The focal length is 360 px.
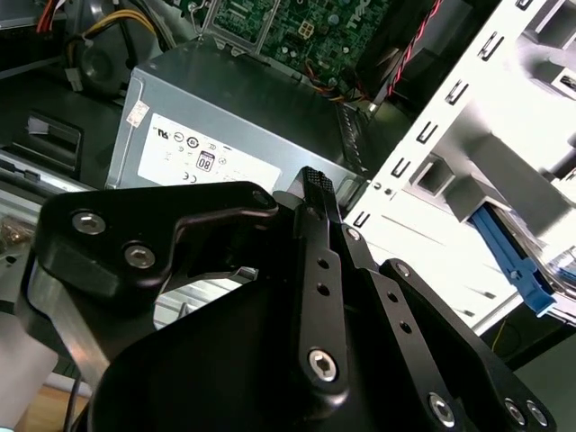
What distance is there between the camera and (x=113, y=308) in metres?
0.068

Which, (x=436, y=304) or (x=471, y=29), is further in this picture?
(x=471, y=29)

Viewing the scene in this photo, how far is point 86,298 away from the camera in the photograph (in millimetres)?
68

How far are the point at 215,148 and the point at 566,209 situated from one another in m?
0.229

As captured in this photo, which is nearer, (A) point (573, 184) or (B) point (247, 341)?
(B) point (247, 341)

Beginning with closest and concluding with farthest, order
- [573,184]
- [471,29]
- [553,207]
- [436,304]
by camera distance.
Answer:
[436,304] < [471,29] < [553,207] < [573,184]

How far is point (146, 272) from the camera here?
0.069 m

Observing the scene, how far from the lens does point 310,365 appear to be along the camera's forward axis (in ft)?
0.202

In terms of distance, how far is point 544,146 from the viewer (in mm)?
349

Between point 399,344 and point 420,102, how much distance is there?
14.0 centimetres

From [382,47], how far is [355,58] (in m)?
0.066

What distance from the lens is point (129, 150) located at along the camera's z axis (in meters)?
0.208

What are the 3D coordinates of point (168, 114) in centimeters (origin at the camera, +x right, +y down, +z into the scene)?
(-6.5, -5.5, 19.5)

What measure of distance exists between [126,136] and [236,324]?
166mm

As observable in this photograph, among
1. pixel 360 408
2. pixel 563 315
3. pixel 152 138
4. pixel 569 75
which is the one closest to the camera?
pixel 360 408

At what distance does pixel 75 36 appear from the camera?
286 millimetres

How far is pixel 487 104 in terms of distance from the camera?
33.1 centimetres

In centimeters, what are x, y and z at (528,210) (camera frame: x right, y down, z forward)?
(17.9, -0.3, 26.0)

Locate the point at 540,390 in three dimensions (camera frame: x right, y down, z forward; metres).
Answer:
(1.190, 0.826, 1.653)

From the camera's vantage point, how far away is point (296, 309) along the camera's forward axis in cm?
7.4

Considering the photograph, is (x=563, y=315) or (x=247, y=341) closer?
(x=247, y=341)

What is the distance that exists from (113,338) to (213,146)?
0.152 metres

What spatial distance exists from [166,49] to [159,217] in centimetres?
25.5
